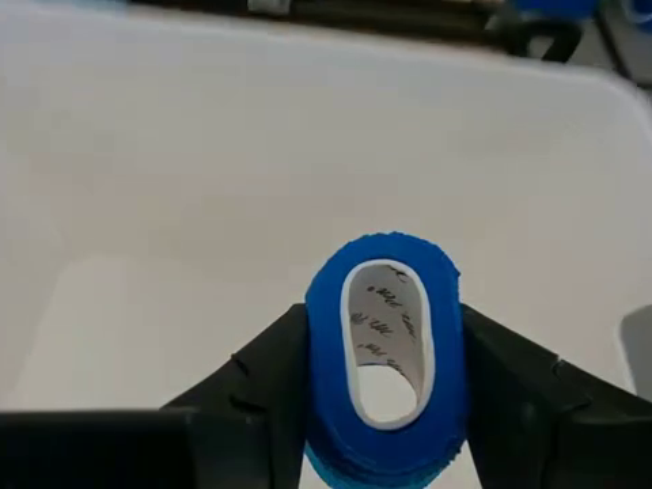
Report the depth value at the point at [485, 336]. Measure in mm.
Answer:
Roughly 82 mm.
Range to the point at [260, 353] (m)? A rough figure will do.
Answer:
Roughly 0.08 m.
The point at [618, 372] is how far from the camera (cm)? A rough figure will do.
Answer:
Roughly 20 cm.
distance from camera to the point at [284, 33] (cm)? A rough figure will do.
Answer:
Roughly 20 cm.
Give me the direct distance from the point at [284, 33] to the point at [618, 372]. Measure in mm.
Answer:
Roughly 219 mm.
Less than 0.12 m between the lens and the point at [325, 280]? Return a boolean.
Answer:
True
